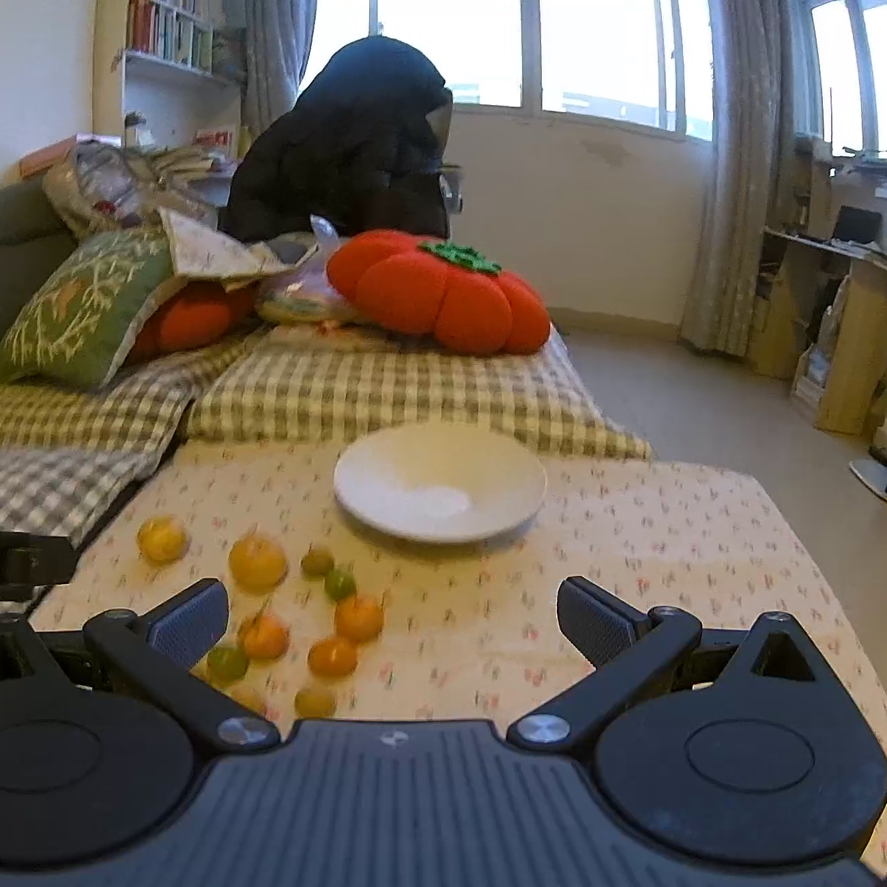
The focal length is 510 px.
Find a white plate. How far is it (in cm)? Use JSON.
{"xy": [436, 482], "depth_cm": 55.5}
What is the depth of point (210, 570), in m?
0.460
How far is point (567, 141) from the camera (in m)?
1.951
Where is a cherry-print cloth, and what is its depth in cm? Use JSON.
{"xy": [470, 642], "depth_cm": 39.7}
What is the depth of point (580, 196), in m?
2.065
